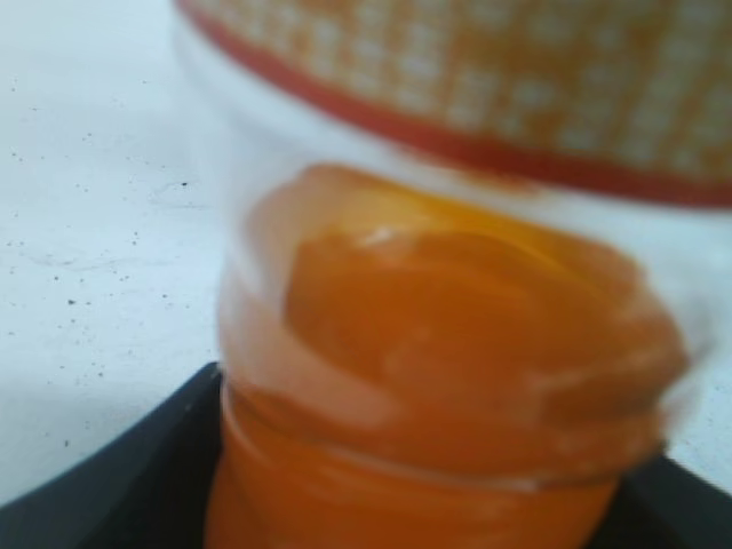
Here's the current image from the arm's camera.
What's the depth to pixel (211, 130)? about 297 millimeters
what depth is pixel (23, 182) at about 240 millimeters
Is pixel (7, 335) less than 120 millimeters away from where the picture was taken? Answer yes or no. no
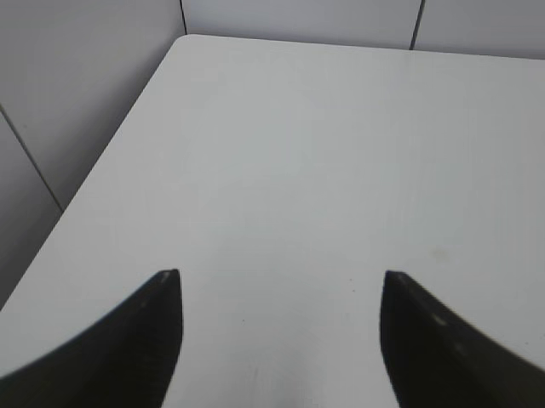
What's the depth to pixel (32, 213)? about 455 millimeters
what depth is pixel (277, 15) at about 659 millimeters
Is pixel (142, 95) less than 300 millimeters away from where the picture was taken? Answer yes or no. no
